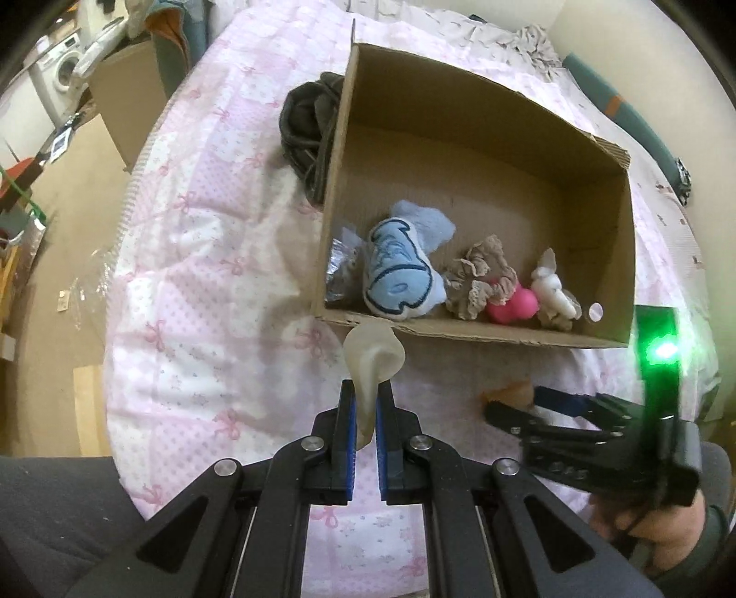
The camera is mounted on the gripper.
From the camera's point of view, is the spot at pixel (284, 326) or the spot at pixel (349, 393) farther away? Answer: The spot at pixel (284, 326)
From where the camera stands, is the spot at pixel (344, 530) or the spot at pixel (560, 424) closer? Answer: The spot at pixel (344, 530)
How far away does the spot at pixel (278, 386) sit from the point where this was shot? Roughly is fine. Answer: 186 millimetres
What's the range from the camera to the spot at pixel (158, 382)? Roughly is fine. Answer: 168 millimetres
Range to the spot at pixel (215, 428)? Roughly is fine. Answer: 172 millimetres
Say how far the spot at pixel (215, 428) is from the spot at pixel (284, 326). Roughly is fine. Answer: 93 millimetres
Please compute the straight-line distance between the spot at pixel (560, 424) and the spot at pixel (158, 382). Roughly is fine. Answer: 362 millimetres
